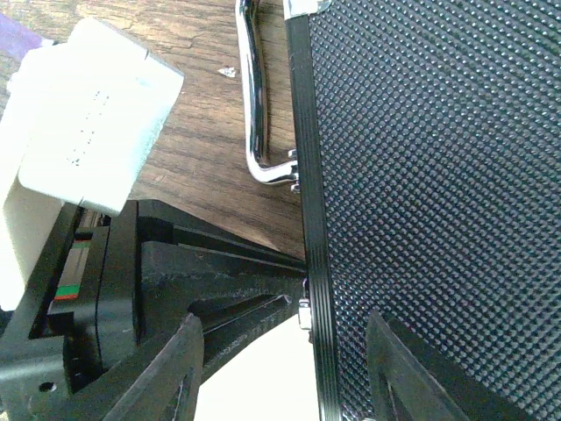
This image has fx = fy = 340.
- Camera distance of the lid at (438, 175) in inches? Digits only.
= 3.7
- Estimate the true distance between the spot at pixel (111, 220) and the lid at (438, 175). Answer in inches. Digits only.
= 4.2
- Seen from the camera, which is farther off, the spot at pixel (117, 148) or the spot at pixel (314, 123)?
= spot at pixel (314, 123)
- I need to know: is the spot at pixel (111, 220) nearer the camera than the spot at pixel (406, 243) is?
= No.
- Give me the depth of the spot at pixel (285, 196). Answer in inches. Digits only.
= 6.7
